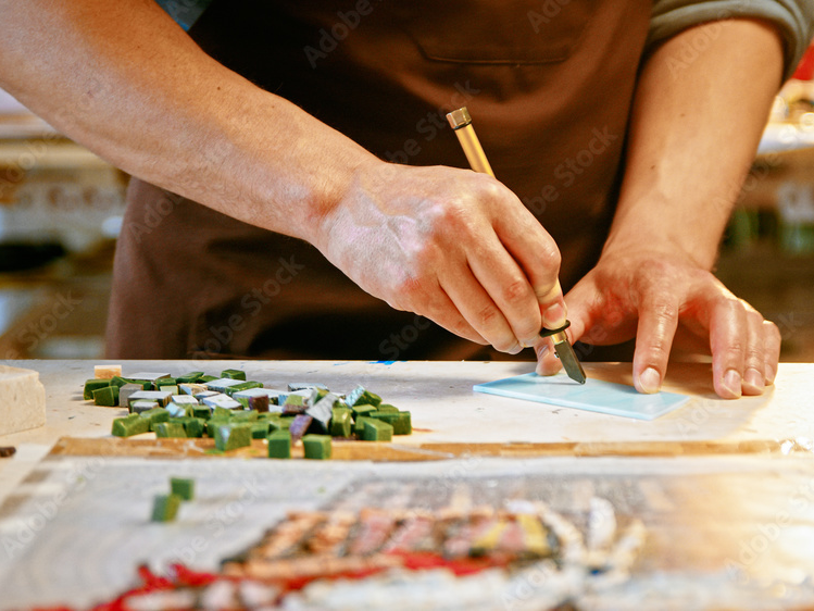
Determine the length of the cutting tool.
16.5 cm.
